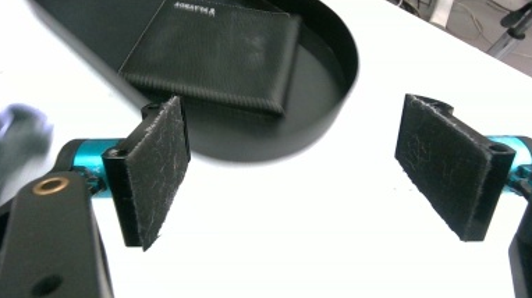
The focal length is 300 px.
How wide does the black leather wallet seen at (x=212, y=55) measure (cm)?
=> 11.0
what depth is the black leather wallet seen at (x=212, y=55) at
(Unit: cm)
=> 21.2
